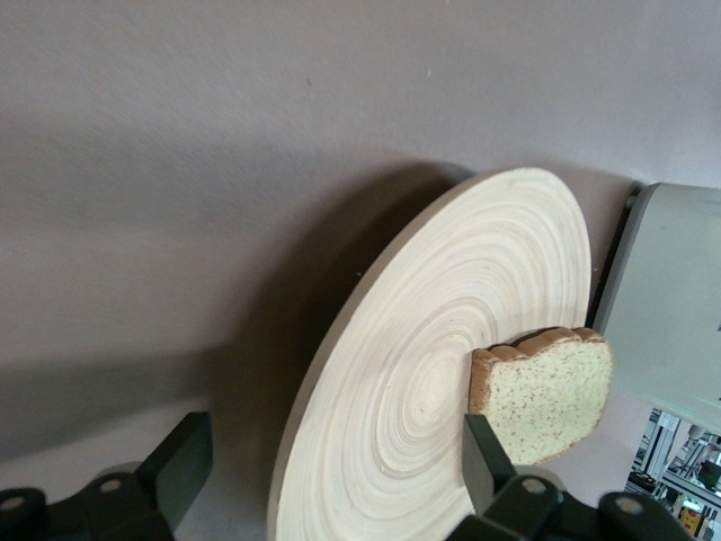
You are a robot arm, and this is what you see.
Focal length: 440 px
does the plate at [473, 293] exceed 0.2 meters in distance from the camera -> Yes.
Any toast in view? -> Yes.
